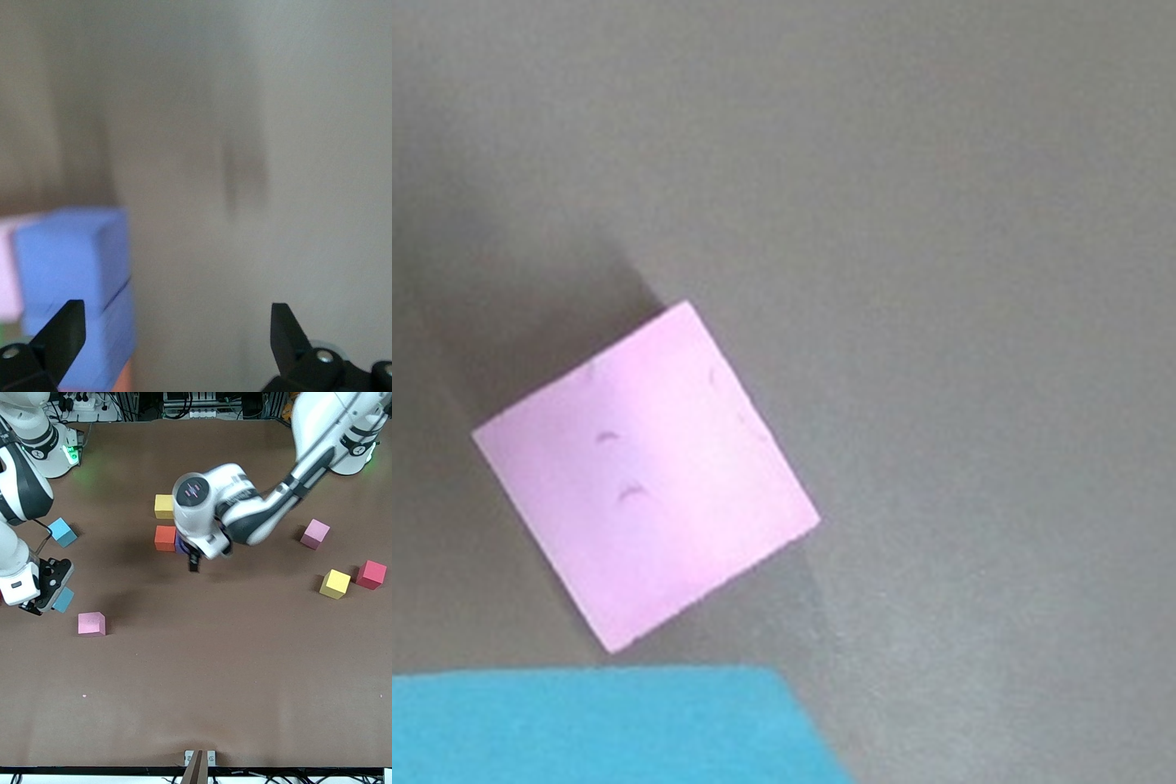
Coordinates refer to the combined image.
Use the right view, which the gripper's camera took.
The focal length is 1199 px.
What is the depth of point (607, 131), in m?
0.331
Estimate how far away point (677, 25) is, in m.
0.330
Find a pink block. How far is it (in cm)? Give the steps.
Position in the image: (647, 473)
Edges: (580, 366), (714, 587)
Apparent span = sqrt((714 - 580)^2 + (587 - 366)^2) = 258 px
Actual span: about 6.1 cm
Depth = focal length * actual span / apparent span = 1199 * 6.1 / 258 = 28.3 cm
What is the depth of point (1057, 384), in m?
0.338
